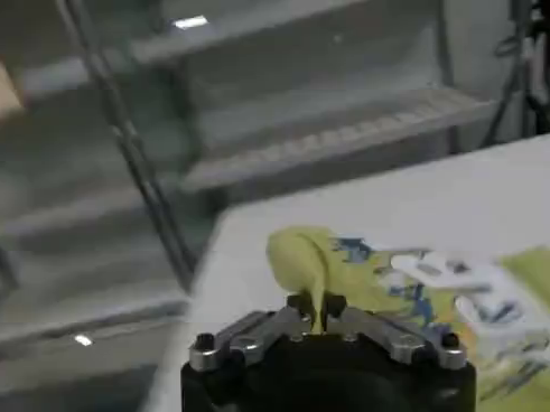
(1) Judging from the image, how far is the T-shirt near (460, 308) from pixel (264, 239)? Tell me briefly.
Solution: distance from the T-shirt near (460, 308) to pixel (264, 239) is roughly 264 millimetres
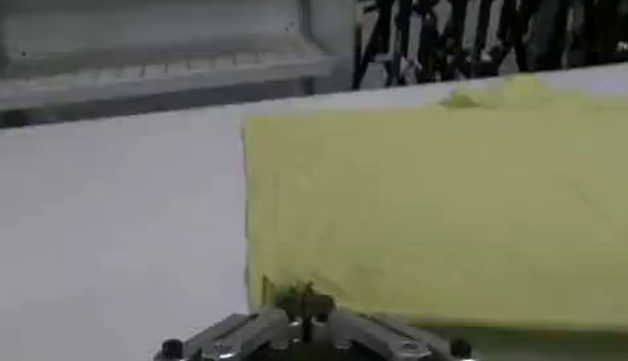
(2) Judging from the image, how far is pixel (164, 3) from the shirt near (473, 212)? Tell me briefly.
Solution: distance from pixel (164, 3) to the shirt near (473, 212) is roughly 1202 millimetres
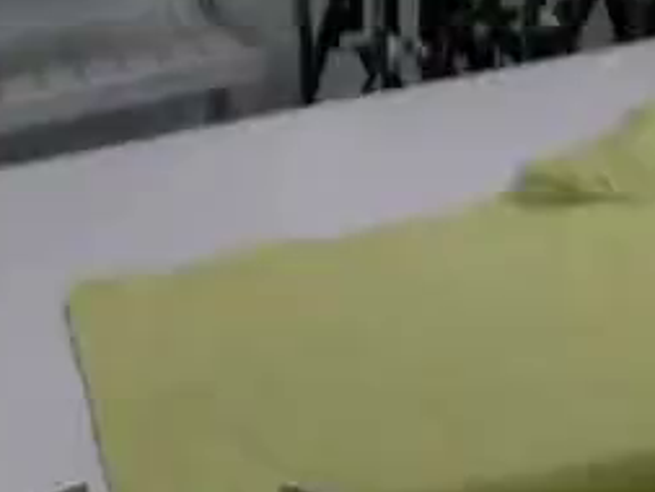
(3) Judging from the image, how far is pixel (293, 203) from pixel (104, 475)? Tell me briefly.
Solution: distance from pixel (293, 203) to pixel (104, 475) is roughly 271 millimetres
